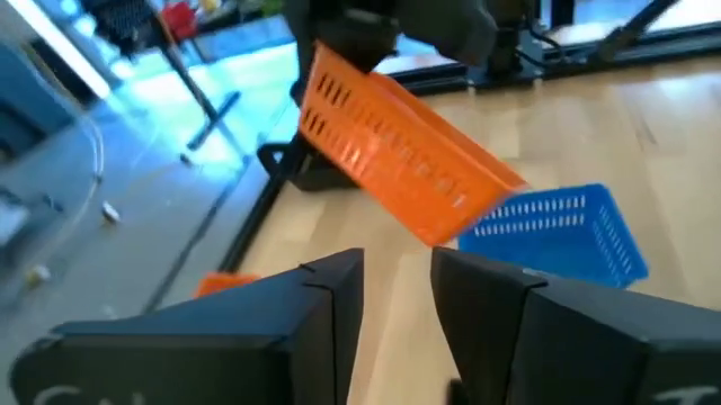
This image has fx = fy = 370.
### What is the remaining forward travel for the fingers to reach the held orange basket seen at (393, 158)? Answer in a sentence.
Counting only the direction the gripper points, the held orange basket seen at (393, 158) is ahead of the jaw tips by 0.13 m.

